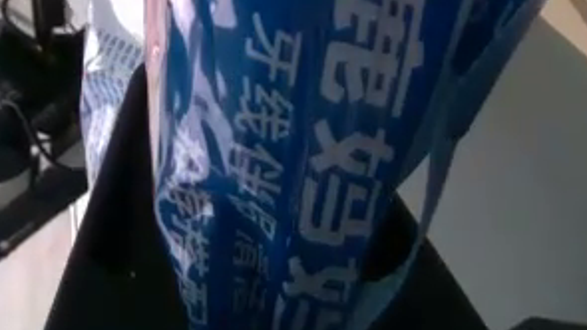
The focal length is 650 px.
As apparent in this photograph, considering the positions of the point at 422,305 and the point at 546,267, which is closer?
the point at 422,305

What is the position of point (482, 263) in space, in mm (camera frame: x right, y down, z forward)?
(371, 196, 1442)

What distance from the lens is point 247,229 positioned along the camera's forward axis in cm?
6.4

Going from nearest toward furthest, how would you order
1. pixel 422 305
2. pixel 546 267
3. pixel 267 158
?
pixel 267 158
pixel 422 305
pixel 546 267

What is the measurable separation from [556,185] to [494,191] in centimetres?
12.4

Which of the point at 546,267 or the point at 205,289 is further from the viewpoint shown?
the point at 546,267

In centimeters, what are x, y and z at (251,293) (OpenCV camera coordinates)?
(-0.5, 1.3, 6.8)

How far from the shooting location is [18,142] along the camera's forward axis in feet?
1.938

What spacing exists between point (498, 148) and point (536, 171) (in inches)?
4.14

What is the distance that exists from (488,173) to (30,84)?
1151mm

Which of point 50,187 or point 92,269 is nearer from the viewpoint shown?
point 92,269

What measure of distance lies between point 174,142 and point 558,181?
4.743 ft

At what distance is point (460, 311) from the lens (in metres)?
0.081

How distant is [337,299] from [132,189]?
29 mm

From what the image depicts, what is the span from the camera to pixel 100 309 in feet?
0.234

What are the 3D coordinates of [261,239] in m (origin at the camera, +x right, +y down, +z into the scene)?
(-0.003, 0.007, 0.064)

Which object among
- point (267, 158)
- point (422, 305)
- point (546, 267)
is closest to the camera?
point (267, 158)

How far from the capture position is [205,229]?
6.5cm

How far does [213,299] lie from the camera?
6.9 centimetres

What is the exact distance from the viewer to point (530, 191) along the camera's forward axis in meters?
1.438

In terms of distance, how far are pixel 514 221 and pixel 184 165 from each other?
1445mm

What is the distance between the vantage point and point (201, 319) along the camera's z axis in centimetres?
7.0

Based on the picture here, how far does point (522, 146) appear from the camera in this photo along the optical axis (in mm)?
1493
